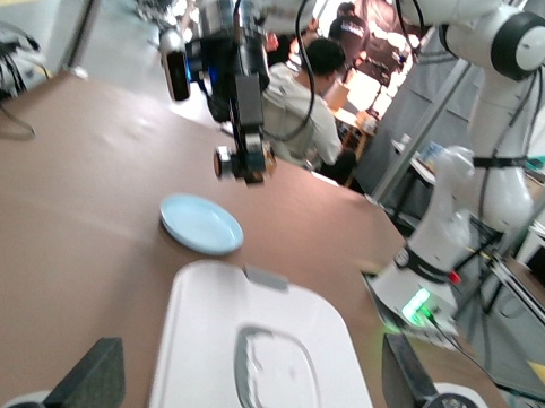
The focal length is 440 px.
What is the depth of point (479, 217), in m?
0.974
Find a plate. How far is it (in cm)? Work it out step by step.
Location: (193, 219)
Opposite edges: (160, 204), (241, 245)
Span in pixels = √((241 − 160)² + (245 − 204)²) = 91 px
Actual span ≈ 19.2 cm
Distance from the camera = focal length × actual span / span in pixels = 440 × 19.2 / 91 = 92.8 cm
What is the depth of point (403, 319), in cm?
103.2
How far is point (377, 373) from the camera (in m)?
0.815
